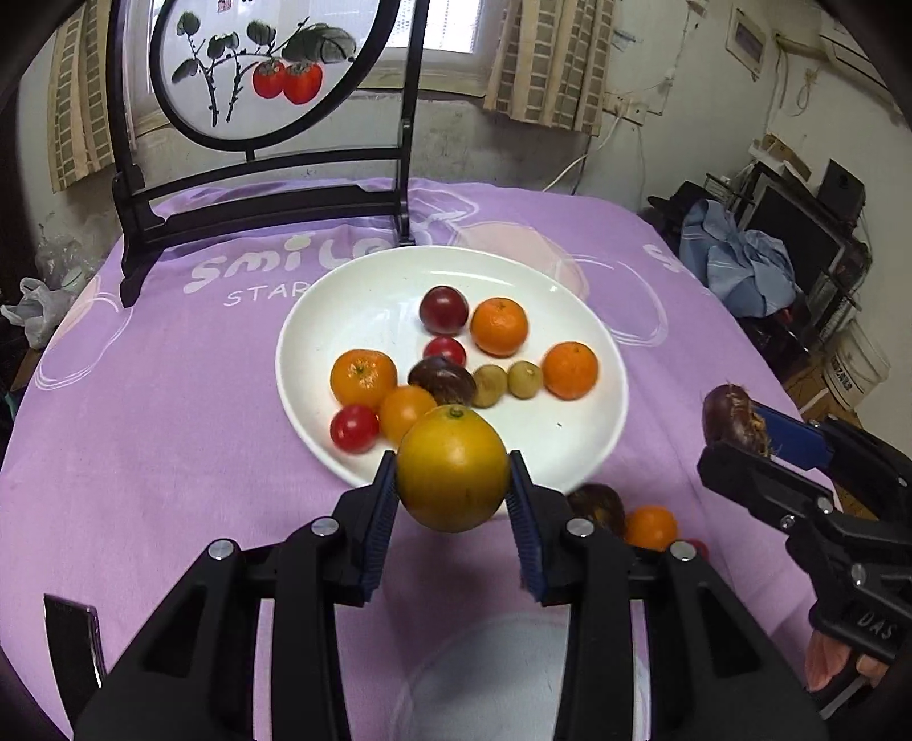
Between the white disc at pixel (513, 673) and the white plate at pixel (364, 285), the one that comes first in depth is the white disc.
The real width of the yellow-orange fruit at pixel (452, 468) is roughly 1.5 inches.
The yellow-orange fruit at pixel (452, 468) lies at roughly 3.8 inches from the camera.
